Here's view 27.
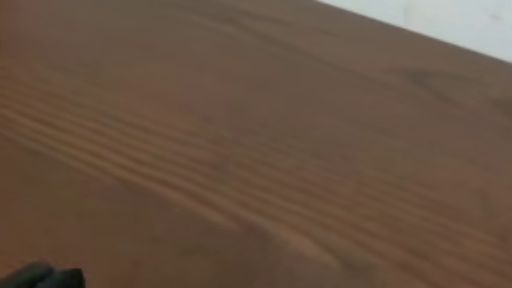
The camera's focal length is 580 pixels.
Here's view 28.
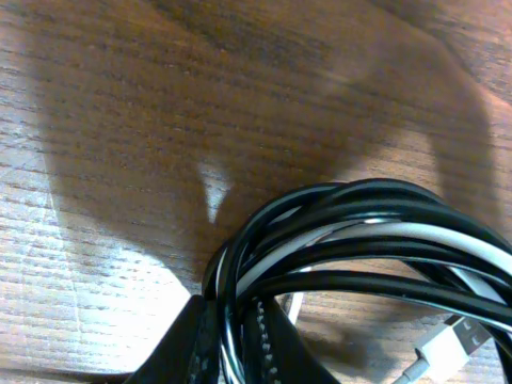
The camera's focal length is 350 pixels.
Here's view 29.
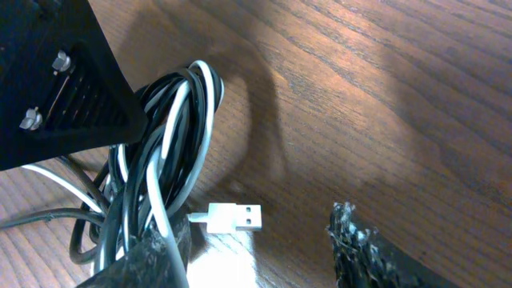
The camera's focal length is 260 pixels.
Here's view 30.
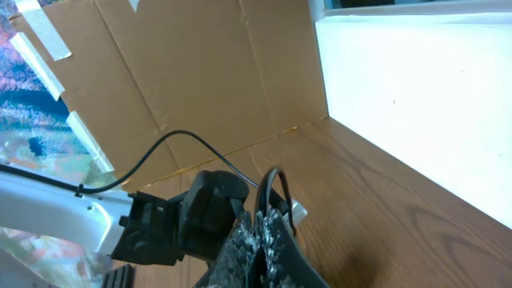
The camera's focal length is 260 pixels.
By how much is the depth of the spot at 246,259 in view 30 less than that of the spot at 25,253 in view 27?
24.6 cm
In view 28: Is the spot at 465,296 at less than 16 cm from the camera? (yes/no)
yes
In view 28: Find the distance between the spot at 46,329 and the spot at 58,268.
2.4 cm
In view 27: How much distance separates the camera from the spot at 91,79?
44.4 cm
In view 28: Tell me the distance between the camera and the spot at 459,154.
9.8 cm
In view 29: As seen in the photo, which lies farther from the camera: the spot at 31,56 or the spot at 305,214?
the spot at 305,214
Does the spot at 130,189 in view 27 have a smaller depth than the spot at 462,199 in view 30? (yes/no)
yes
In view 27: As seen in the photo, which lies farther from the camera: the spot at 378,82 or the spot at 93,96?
the spot at 378,82
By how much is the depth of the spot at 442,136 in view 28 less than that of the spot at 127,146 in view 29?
4.0 cm
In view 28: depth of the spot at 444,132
9.4 cm
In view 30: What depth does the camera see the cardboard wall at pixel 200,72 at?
82.7 cm
